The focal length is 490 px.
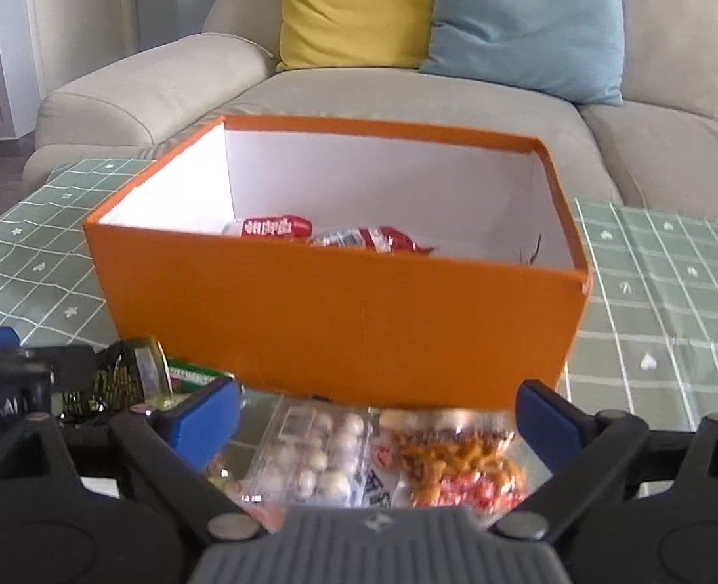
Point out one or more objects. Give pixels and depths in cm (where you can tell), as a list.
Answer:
- beige sofa [321, 102]: 81.6 cm
- red packets [288, 228]

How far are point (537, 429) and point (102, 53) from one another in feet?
9.787

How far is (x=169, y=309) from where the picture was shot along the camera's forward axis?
0.948ft

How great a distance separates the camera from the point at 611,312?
381mm

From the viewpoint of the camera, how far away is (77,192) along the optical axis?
0.573m

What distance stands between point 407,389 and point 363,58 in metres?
0.962

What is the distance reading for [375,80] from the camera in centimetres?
93.7

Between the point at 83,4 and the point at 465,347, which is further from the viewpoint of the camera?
the point at 83,4

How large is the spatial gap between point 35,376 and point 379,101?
2.575 feet

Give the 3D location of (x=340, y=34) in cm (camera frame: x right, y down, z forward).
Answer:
(-4.7, -59.5, 103.3)

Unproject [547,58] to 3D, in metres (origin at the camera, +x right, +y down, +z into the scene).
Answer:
(0.389, -0.481, 0.885)

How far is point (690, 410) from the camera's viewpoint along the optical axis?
289mm

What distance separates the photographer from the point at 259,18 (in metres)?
1.161

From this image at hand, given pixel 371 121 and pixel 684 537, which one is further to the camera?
pixel 371 121

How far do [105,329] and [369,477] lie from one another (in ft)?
0.823

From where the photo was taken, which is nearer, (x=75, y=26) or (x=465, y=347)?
(x=465, y=347)

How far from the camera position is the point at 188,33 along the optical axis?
1.454 meters

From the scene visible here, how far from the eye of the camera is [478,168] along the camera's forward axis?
1.357 ft
